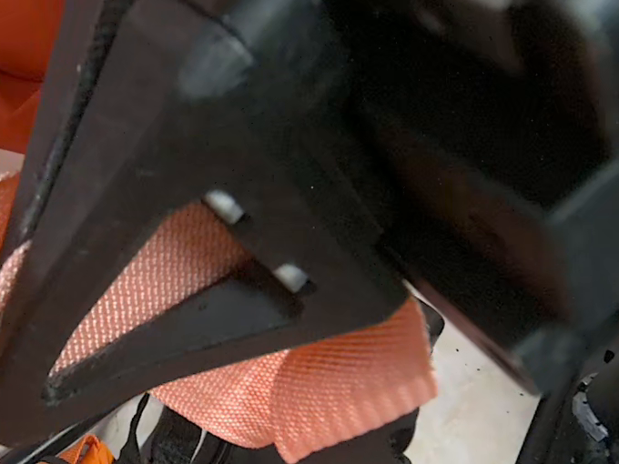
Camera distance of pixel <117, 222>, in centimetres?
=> 8.1 cm
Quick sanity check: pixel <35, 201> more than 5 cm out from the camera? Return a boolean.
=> True
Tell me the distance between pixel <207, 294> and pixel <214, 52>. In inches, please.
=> 2.1 in
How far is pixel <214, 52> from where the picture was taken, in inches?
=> 2.8 in
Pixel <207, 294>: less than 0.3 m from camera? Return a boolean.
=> True
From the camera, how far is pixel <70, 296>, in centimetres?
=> 8.8 cm
